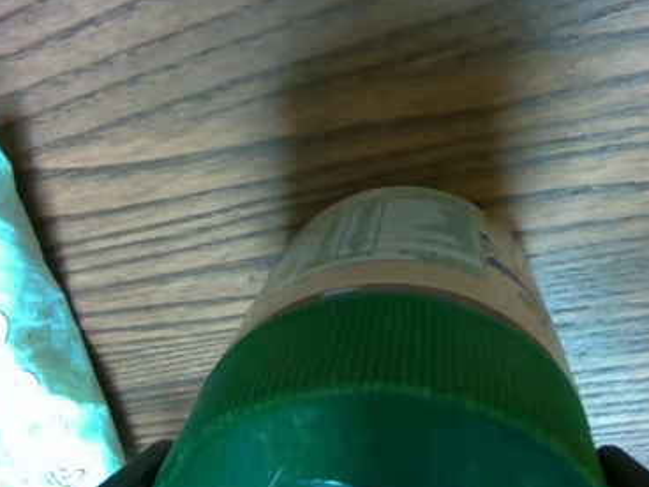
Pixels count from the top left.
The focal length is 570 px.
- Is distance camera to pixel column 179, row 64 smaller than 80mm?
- No.
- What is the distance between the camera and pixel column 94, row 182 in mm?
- 159mm.
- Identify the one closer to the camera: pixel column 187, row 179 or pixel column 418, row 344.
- Pixel column 418, row 344.
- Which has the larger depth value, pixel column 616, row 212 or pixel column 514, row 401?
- Pixel column 616, row 212.
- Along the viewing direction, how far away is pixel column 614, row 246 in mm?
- 136mm.
